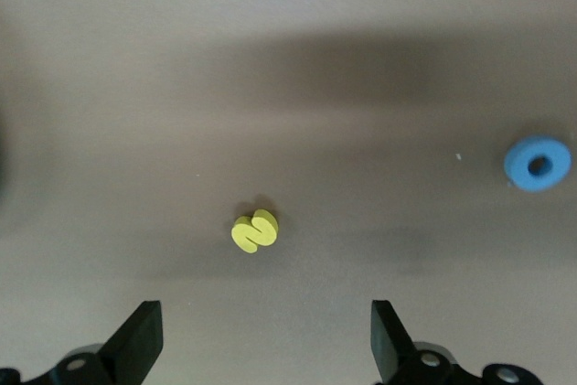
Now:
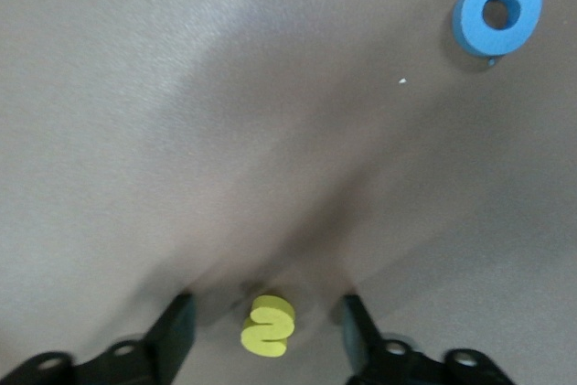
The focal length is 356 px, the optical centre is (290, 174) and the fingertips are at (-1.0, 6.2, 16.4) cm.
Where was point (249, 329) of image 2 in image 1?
[243, 225]
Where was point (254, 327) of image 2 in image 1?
[248, 226]
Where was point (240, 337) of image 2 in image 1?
[233, 227]
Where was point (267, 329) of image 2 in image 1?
[255, 233]
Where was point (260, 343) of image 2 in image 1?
[243, 238]
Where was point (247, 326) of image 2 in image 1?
[243, 222]
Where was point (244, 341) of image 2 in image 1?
[233, 230]
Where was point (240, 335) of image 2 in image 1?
[234, 225]
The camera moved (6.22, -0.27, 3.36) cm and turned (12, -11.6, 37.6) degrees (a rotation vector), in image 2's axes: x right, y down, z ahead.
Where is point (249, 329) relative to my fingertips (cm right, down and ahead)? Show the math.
Match in image 1: (243, 225)
Lens distortion: small
With the camera's turn undone = (243, 225) rotated by (-12, 11.6, -37.6) degrees = (378, 296)
Disparity in x = 378 − 249 = 129 px
Pixels from centre = 378 − 290 = 88 px
Depth = (focal length × move right − pixels from centre × move ahead) ÷ disparity = (356 × 6.22 − 88 × 3.36) ÷ 129 = (2214.32 − 295.68) ÷ 129 = 1918.64 ÷ 129 = 14.9 cm
Right of the camera = (x − centre x) × depth ÷ focal length = (249 − 290) × 14.9 ÷ 356 = -1.7 cm
Down from the camera = (y − centre y) × depth ÷ focal length = (329 − 174) × 14.9 ÷ 356 = 6.5 cm
Offset = (right, down, depth) − fingertips = (-1.7, 6.5, 14.9) − (-1.0, 6.2, 16.4) = (-0.7, 0.3, -1.5) cm
Between the fingers? yes
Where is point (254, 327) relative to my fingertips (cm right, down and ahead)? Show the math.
Match in image 1: (248, 226)
Lens distortion: small
With the camera's turn undone = (248, 226) rotated by (-12, 11.6, -37.6) degrees = (383, 294)
Disparity in x = 383 − 254 = 129 px
Pixels from centre = 383 − 290 = 93 px
Depth = (focal length × move right − pixels from centre × move ahead) ÷ disparity = (356 × 6.22 − 93 × 3.36) ÷ 129 = (2214.32 − 312.48) ÷ 129 = 1901.84 ÷ 129 = 14.7 cm
Right of the camera = (x − centre x) × depth ÷ focal length = (254 − 290) × 14.7 ÷ 356 = -1.5 cm
Down from the camera = (y − centre y) × depth ÷ focal length = (327 − 174) × 14.7 ÷ 356 = 6.3 cm
Offset = (right, down, depth) − fingertips = (-1.5, 6.3, 14.7) − (-1.0, 6.2, 16.4) = (-0.5, 0.1, -1.7) cm
Between the fingers? yes
